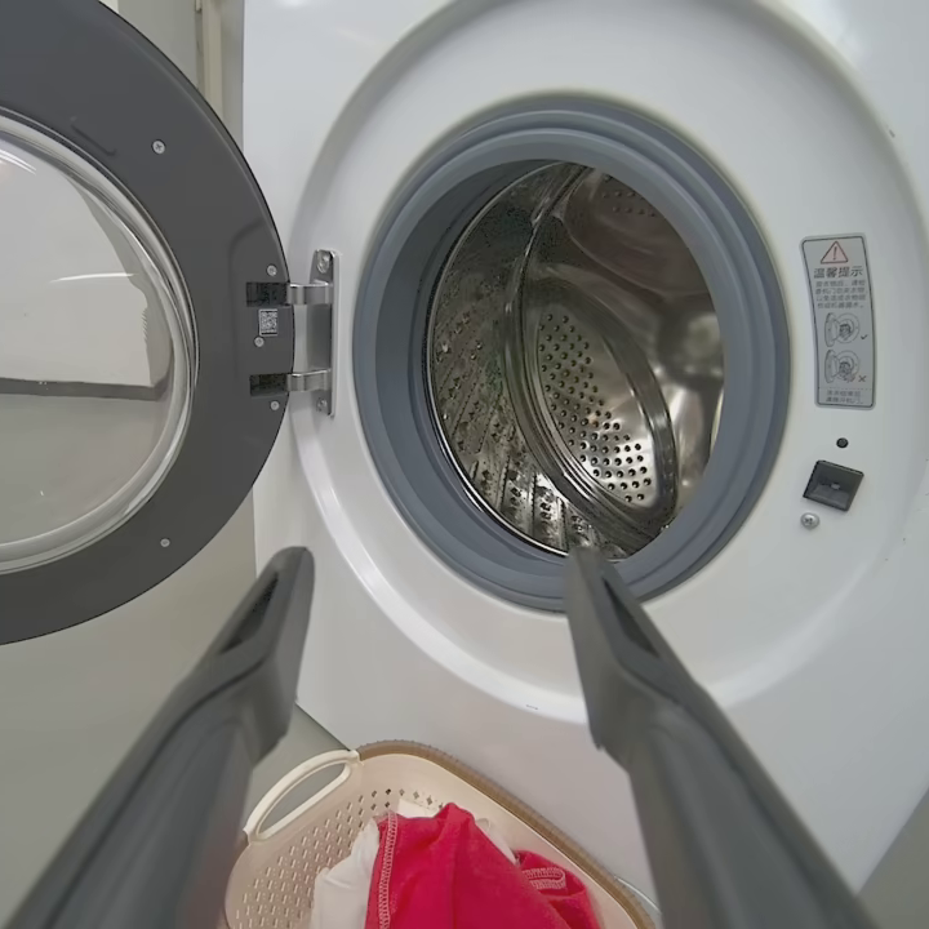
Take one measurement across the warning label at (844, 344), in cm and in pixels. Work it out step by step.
Physical size ≈ 8.2 cm
Opposite edges: (833, 237), (851, 406)
Size in pixels = √((851 − 833)² + (406 − 237)²) = 170 px
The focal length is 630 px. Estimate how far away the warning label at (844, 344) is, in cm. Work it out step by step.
Depth = focal length × physical size ÷ size in pixels = 630 × 8.2 ÷ 170 = 30.4 cm
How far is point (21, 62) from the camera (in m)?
0.36
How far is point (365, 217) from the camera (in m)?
0.49
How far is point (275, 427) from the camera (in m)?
0.55
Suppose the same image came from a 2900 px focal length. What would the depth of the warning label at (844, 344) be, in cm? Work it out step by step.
Depth = focal length × physical size ÷ size in pixels = 2900 × 8.2 ÷ 170 = 139.9 cm
